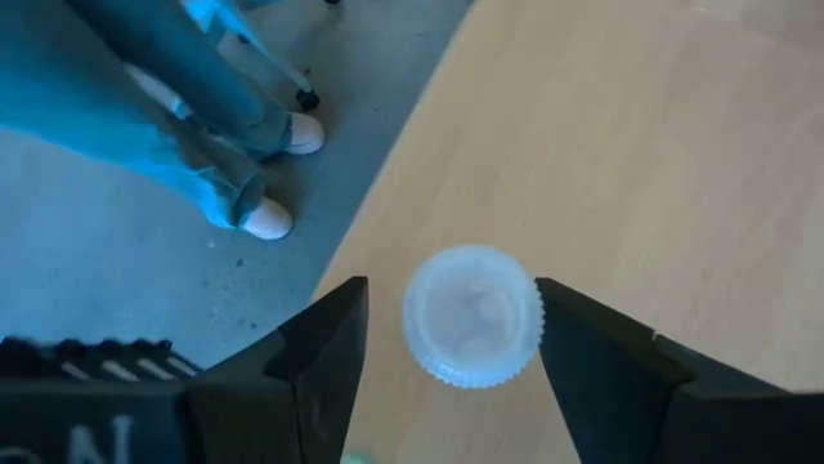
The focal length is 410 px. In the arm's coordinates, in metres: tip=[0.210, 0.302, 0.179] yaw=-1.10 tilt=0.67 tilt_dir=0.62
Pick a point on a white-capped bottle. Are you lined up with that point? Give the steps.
White-capped bottle: pixel (470, 316)
Going straight down, the gripper lands at: (450, 297)
Gap right in the image ~ 0.005 m
Gap up in the image ~ -0.006 m
Image right, in the arm's axes = (cos(yaw), sin(yaw)) = (cos(-1.10), sin(-1.10)) = (0.454, -0.891)
Image up, in the arm's axes = (-sin(yaw), cos(yaw)) = (0.891, 0.454)
Move = gap right * image right + gap up * image up = 0.005 * (0.454, -0.891) + (-0.006) * (0.891, 0.454) = (-0.003, -0.007) m
New position = tip + move = (0.210, 0.302) + (-0.003, -0.007) = (0.207, 0.295) m
Distance to move = sqrt((-0.003)**2 + (-0.007)**2) = 0.008 m
Lined up (within 0.02 m)? 0.008 < 0.02, so yes
